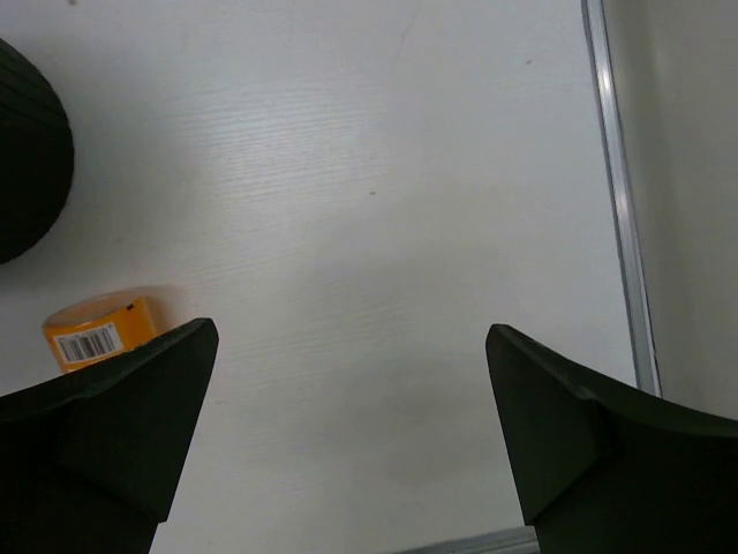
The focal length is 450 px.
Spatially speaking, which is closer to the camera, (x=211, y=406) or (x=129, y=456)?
(x=129, y=456)

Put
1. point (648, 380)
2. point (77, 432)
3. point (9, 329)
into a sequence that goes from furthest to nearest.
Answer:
point (648, 380) > point (9, 329) > point (77, 432)

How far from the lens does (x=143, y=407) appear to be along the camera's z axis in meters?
0.104

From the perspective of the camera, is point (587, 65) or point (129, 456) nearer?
point (129, 456)

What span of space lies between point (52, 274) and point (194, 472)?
0.642 ft

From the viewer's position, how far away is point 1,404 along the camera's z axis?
0.262 feet

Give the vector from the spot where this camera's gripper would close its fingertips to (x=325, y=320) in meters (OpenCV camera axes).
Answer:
(-0.029, 0.013, 0.216)

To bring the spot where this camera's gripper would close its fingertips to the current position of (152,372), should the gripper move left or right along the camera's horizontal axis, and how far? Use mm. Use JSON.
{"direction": "left", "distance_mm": 46}

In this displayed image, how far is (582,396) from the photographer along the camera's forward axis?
86 millimetres

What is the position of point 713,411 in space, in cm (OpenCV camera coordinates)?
(26.5, 9.8, 34.4)

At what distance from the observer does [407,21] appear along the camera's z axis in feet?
1.157

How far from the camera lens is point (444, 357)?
37.2 cm

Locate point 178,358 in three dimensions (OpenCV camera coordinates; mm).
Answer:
(-52, 20, 122)

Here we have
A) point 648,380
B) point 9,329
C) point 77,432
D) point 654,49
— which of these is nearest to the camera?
point 77,432

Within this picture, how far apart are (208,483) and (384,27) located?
394 millimetres

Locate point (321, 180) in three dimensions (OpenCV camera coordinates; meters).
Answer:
(-0.038, -0.082, 0.358)

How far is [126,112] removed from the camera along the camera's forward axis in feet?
1.140

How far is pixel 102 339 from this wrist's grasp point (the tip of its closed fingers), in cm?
21.8

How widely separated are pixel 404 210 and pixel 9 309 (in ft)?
1.060

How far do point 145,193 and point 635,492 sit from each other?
1.221 ft

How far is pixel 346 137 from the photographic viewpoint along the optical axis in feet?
1.169

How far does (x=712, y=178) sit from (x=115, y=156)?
1.429 ft

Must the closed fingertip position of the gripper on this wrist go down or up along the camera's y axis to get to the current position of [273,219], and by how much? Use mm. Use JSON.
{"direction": "up", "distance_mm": 67}

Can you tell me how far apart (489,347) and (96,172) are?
34.1cm

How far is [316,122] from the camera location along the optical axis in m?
0.355

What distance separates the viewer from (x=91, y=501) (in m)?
0.085
